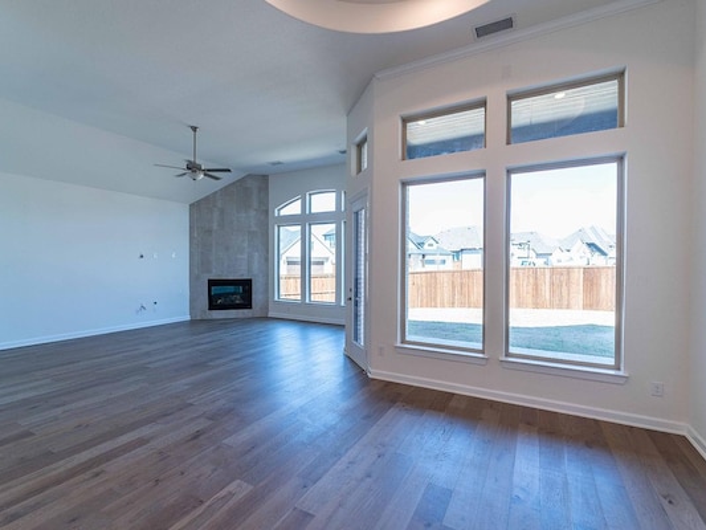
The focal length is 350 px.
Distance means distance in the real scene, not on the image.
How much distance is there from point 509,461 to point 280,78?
4365mm

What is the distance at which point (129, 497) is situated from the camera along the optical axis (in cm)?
193

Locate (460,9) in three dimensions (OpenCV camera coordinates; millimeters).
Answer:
(932, -2235, 3080)

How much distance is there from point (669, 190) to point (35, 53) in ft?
19.7

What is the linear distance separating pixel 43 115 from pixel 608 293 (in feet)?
23.8

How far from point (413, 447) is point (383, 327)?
1604mm

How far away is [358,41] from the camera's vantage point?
11.2 ft

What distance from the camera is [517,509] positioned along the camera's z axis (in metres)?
1.96

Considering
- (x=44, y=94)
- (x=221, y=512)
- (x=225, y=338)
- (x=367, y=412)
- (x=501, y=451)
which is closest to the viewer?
(x=221, y=512)

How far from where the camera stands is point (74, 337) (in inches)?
241

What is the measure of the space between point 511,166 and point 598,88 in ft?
3.04

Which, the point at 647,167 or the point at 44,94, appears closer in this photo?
the point at 647,167

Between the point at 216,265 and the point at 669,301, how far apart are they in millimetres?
8352

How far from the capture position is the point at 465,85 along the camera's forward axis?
359 cm

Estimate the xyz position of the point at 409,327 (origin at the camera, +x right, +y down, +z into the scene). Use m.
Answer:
(0.65, 0.73, 4.04)

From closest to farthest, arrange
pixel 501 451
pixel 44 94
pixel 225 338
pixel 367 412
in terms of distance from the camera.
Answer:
pixel 501 451
pixel 367 412
pixel 44 94
pixel 225 338

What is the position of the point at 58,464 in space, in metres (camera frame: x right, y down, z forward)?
(-1.98, 1.34, 2.24)

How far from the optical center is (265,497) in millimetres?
1979

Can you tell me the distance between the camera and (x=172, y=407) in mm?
3186

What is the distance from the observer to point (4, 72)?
3.69 metres

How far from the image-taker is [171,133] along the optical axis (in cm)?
566

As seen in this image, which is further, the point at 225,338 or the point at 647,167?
the point at 225,338

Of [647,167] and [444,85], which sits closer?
[647,167]
